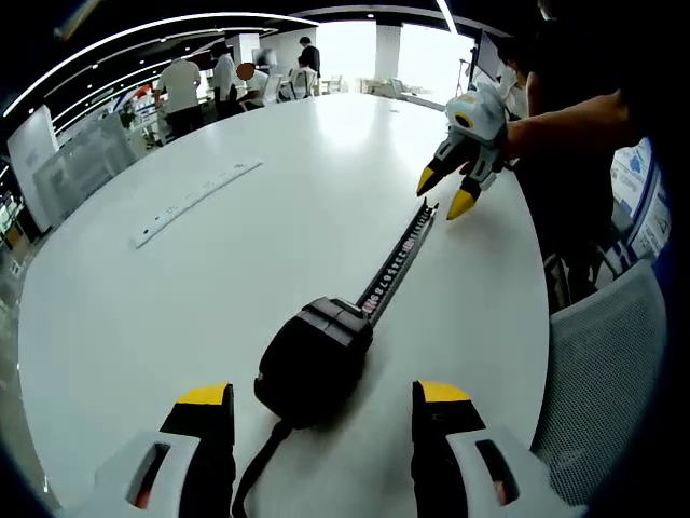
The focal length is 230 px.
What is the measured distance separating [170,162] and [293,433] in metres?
0.670

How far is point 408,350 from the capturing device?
7.29 inches

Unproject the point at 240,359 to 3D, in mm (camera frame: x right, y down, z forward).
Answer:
(-78, 74, 175)

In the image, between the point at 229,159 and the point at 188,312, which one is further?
the point at 229,159

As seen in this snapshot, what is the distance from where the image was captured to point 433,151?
0.494 m

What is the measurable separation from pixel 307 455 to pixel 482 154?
15.52 inches

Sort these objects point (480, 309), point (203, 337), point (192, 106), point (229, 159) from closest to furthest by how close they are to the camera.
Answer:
point (203, 337)
point (480, 309)
point (229, 159)
point (192, 106)

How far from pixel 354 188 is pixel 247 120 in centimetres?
64.2

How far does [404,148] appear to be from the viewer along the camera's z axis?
480mm

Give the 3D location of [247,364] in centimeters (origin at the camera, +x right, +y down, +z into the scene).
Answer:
(-7.2, 7.7, 17.3)

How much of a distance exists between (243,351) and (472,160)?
0.396m

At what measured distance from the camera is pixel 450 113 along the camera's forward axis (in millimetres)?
226

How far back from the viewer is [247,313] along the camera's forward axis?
8.00 inches

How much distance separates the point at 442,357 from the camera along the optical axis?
0.179 meters

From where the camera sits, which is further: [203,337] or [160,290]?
[160,290]

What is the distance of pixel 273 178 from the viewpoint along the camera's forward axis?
35.7 centimetres

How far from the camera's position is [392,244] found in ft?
0.863
